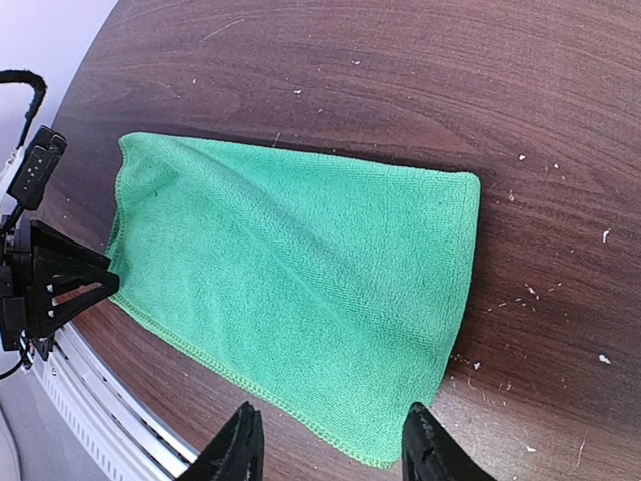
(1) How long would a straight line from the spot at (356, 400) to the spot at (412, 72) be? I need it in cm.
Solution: 20.5 cm
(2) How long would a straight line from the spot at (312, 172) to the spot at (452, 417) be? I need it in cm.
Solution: 16.3 cm
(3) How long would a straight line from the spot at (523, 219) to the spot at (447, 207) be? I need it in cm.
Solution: 4.6 cm
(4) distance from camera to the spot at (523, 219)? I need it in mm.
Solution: 165 mm
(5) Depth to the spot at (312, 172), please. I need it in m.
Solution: 0.199 m
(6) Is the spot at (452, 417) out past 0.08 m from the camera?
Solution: yes
